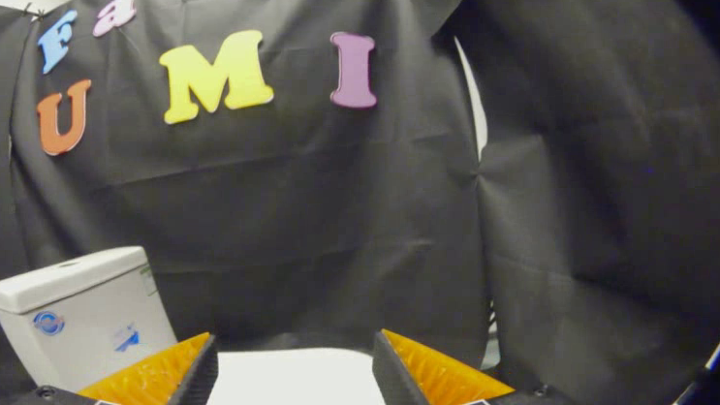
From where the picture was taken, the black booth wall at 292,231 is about 41.8 inches away.
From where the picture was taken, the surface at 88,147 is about 33.9 inches away.
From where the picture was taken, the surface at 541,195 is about 27.0 inches away.
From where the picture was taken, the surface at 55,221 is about 32.9 inches away.
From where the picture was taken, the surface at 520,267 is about 30.4 inches away.
